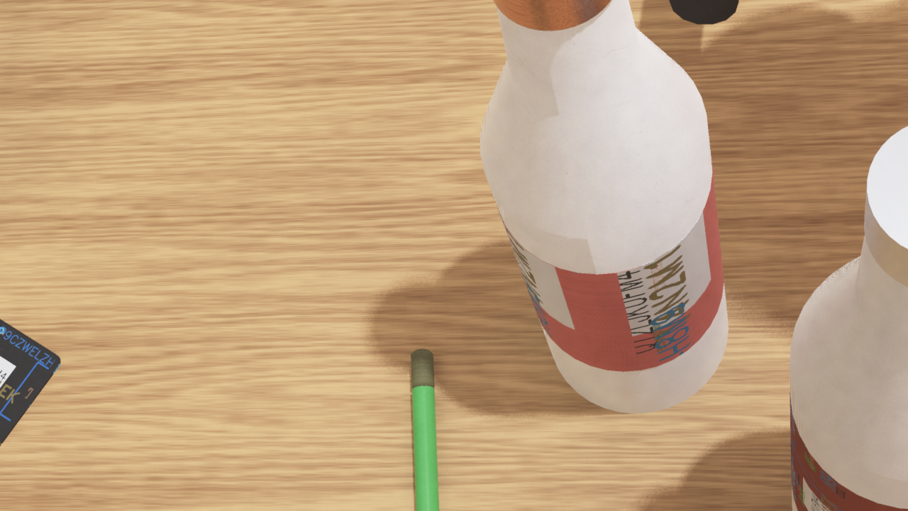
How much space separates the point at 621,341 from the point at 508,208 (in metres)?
0.077

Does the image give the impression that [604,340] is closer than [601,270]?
No

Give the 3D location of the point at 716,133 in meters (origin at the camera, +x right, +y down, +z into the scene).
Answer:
(0.092, -0.043, 0.592)

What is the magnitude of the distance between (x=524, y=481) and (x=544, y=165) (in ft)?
0.544

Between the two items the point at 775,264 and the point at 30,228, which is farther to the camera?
the point at 30,228

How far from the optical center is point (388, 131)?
2.023ft

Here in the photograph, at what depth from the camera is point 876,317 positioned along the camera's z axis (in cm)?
35.5

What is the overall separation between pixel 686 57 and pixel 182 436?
22.2 cm

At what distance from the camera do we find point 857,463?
0.395 m

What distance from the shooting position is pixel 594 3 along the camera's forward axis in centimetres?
36.5

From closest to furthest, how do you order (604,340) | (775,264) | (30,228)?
(604,340)
(775,264)
(30,228)

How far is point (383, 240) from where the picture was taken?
1.965 ft

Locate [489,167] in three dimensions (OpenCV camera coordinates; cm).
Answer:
(0.9, -2.3, 44.1)

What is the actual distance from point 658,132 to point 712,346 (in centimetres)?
13.7

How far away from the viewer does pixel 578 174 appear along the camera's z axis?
416 millimetres

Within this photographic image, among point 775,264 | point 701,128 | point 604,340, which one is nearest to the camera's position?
point 701,128

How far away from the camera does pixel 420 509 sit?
54.8 cm

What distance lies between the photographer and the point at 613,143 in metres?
0.410

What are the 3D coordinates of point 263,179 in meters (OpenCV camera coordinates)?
(-0.069, -0.028, 0.618)

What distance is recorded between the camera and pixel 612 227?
0.429 meters

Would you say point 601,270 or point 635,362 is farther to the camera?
point 635,362

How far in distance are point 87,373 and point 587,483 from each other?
0.183 m

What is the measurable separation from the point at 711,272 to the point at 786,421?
7.9 cm
